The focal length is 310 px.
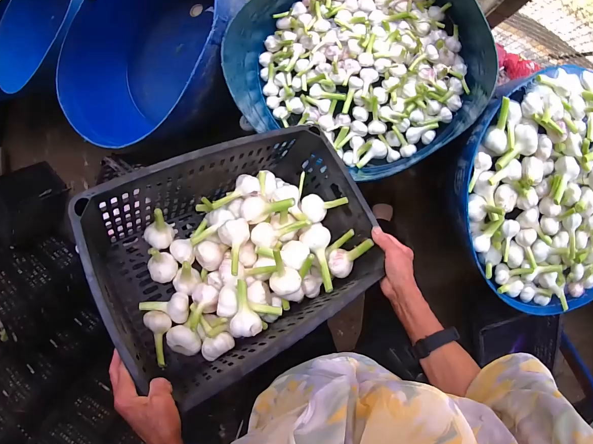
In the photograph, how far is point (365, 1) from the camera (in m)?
0.684

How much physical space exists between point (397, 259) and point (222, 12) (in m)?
0.658

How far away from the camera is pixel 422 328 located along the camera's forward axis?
395 mm

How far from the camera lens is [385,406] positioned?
16.6cm

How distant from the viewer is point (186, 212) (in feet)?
1.893

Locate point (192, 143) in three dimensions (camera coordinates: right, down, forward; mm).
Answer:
(-352, -265, 980)

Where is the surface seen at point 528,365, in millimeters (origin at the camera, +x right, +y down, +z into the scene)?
(252, 157, 243)

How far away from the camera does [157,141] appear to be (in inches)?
31.31

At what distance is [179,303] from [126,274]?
12.2 cm

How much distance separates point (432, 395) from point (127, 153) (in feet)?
2.960

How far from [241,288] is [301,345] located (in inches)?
10.66

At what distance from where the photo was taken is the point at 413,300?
0.426 m

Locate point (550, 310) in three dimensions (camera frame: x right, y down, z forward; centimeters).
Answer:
(65.5, 22.1, 57.9)

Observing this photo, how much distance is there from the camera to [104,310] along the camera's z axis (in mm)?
300

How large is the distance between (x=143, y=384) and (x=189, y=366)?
20.0 centimetres

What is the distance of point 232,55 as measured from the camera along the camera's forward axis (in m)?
0.659

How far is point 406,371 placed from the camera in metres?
0.378

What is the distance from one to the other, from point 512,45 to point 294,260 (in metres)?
1.056
